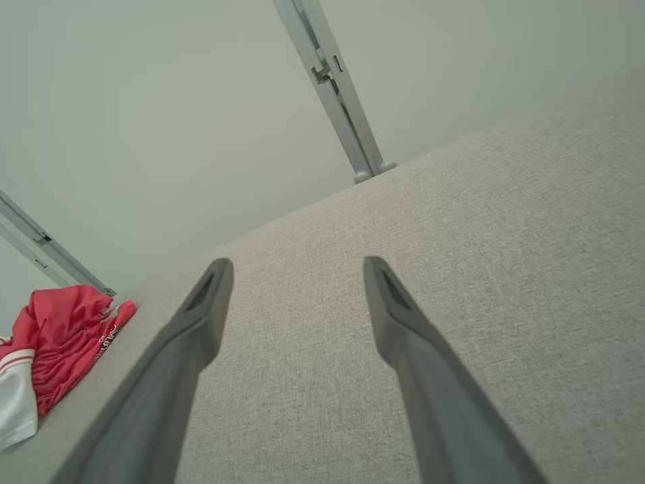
Operator: What is the distance between the camera and the garment located at 38,356?
Robot: 0.406 m
Operator: Tell me how far into the scene the point at 419,115 sits, measured from the camera.
Robot: 0.753 m
Operator: Tell me how much more distant the point at 140,336 is than the point at 562,288.
Robot: 0.197 m
